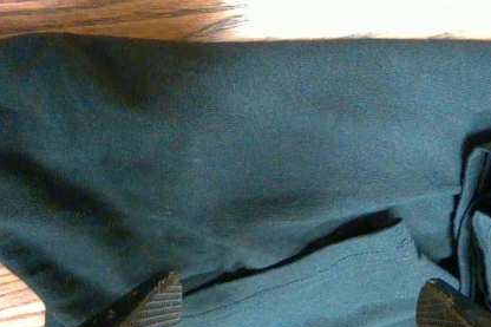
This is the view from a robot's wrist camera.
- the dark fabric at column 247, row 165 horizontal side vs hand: left
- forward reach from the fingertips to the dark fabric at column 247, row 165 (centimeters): 8.4
